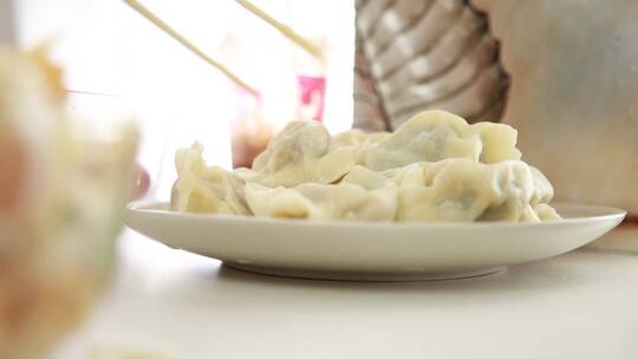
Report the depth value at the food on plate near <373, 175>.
22.8 inches
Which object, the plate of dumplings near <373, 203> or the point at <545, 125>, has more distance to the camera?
The point at <545, 125>
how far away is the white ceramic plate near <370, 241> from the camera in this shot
20.0 inches
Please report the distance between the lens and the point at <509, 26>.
30.7 inches
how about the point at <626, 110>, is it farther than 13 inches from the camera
Yes
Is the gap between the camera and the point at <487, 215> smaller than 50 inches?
Yes
